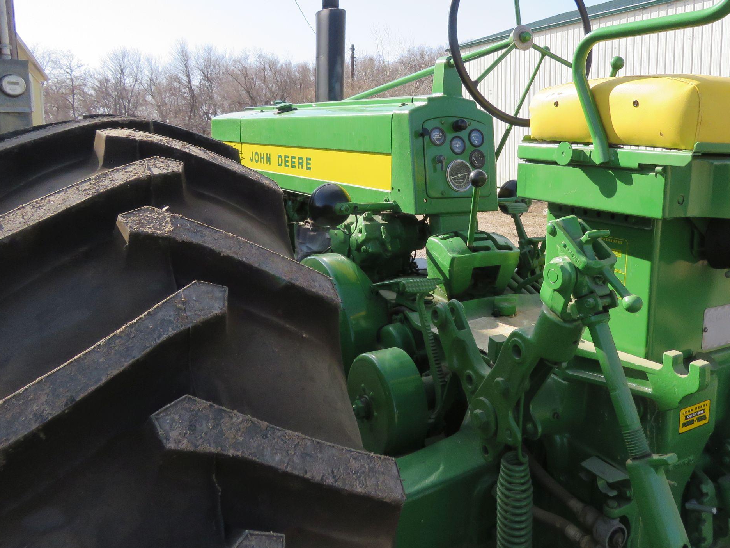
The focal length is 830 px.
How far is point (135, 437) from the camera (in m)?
0.790
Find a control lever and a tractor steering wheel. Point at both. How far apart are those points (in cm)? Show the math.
Control lever: pixel (475, 204), depth ~ 181.4 cm
Tractor steering wheel: pixel (517, 33), depth ~ 198.7 cm
Gap in the image plane ~ 42.4 cm
Depth gap = 198.7 - 181.4 = 17.3 cm
Distance = sqrt(gap in the image plane**2 + depth gap**2) = sqrt(42.4**2 + 17.3**2) = 45.8 cm
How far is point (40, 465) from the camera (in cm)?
76.3
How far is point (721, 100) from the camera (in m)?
1.256
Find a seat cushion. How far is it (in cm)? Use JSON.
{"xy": [683, 113], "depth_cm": 122.7}
